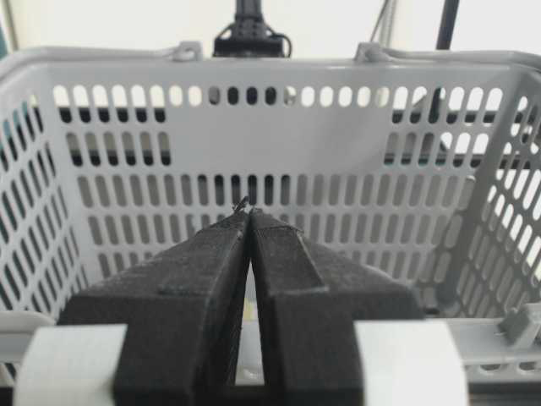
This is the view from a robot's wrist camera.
(1) Find the depth of point column 188, row 54. Answer in millimetres. Use a full sentence.
Solution: The image puts point column 188, row 54 at a depth of 410 mm.
(2) What's the z-distance of the shopping basket at column 321, row 161 from the camera in millimetres? Use a full sentence.
Solution: The distance from the camera to the shopping basket at column 321, row 161 is 474 mm.
(3) Give me the direct distance from point column 216, row 16 to point column 410, row 77. Answer in millimetres. Use a full sentence.
Solution: Measured point to point, point column 216, row 16 and point column 410, row 77 are 998 mm apart.
